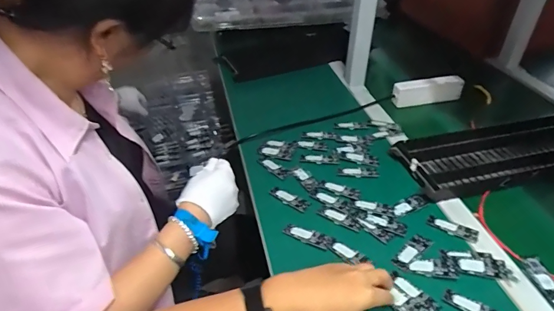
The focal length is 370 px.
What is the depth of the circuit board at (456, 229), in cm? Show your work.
Opposite edges: (427, 219), (478, 238)
True size ≈ 8.3 cm
Size in the image = √((478 - 427)² + (238 - 219)²) = 54 px
Distance = focal length · true size / size in the image = 370 · 8.3 / 54 = 56.9 cm
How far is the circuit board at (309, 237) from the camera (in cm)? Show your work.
Opposite edges: (286, 228), (332, 245)
True size ≈ 7.4 cm
Size in the image = √((332 - 286)² + (245 - 228)²) = 49 px
Distance = focal length · true size / size in the image = 370 · 7.4 / 49 = 55.9 cm
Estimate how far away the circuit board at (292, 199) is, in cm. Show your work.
Opposite edges: (270, 190), (307, 207)
True size ≈ 6.8 cm
Size in the image = √((307 - 270)² + (207 - 190)²) = 41 px
Distance = focal length · true size / size in the image = 370 · 6.8 / 41 = 61.4 cm
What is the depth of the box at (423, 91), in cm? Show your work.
Opposite edges: (392, 95), (464, 85)
True size ≈ 17.1 cm
Size in the image = √((464 - 392)² + (95 - 85)²) = 73 px
Distance = focal length · true size / size in the image = 370 · 17.1 / 73 = 86.7 cm
